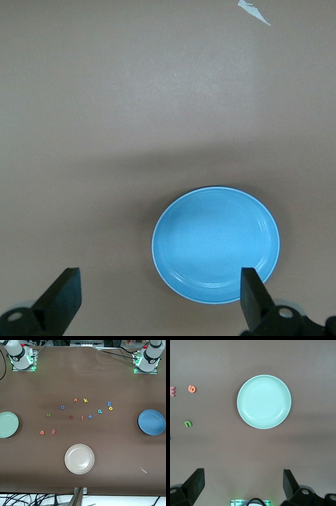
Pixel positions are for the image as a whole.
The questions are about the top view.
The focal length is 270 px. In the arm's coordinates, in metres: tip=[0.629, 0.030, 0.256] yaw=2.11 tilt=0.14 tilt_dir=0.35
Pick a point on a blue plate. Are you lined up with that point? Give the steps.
Blue plate: pixel (215, 245)
Where the gripper would land: (176, 172)
Offset right in the image ≈ 0.062 m
Offset up in the image ≈ -0.119 m
Image right, in the arm's axes = (cos(yaw), sin(yaw)) = (cos(2.11), sin(2.11)) = (-0.513, 0.858)
Image up, in the arm's axes = (-sin(yaw), cos(yaw)) = (-0.858, -0.513)
Move = offset right × image right + offset up × image up = 0.062 × (-0.513, 0.858) + (-0.119) × (-0.858, -0.513) = (0.070, 0.114) m
New position = tip + move = (0.629, 0.030) + (0.070, 0.114) = (0.699, 0.144) m
Distance to move = √(0.070² + 0.114²) = 0.134 m
Lined up (within 0.02 m)? 0.134 ≥ 0.02, so no
